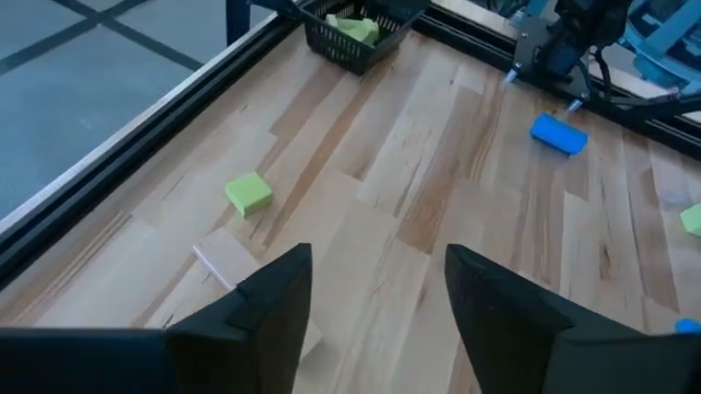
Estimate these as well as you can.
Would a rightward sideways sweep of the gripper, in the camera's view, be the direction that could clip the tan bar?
no
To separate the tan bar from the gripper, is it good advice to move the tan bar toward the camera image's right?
no
